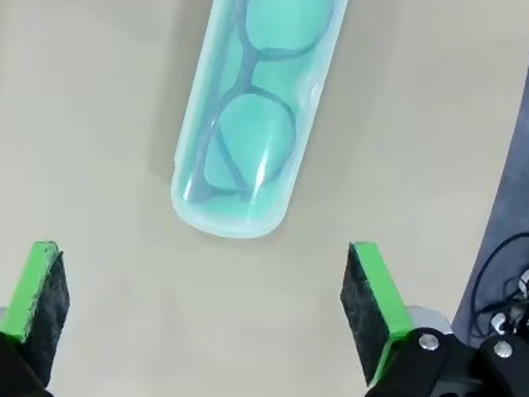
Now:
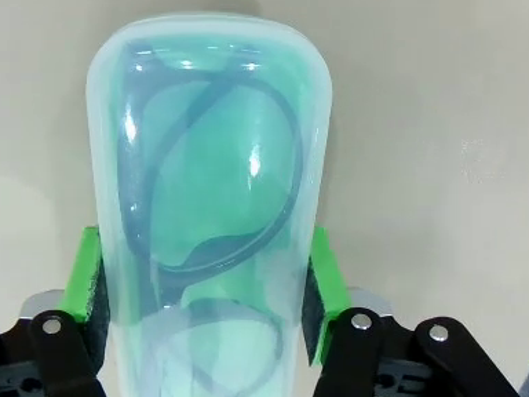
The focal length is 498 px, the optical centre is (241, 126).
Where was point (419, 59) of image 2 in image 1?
out of view
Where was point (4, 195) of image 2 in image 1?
[84, 31]
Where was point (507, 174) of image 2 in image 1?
[441, 60]
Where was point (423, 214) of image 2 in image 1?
[381, 80]
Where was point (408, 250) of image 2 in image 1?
[370, 109]
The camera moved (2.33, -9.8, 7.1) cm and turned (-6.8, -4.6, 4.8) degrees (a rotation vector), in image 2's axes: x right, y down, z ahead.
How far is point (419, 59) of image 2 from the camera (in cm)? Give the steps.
Same point in image 1: out of view, so can't triangulate
Estimated depth ≈ 16.2 cm
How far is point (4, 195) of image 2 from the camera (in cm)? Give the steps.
Same point in image 1: (84, 31)
Lens distortion: too large to triangulate
Estimated depth ≈ 17.3 cm
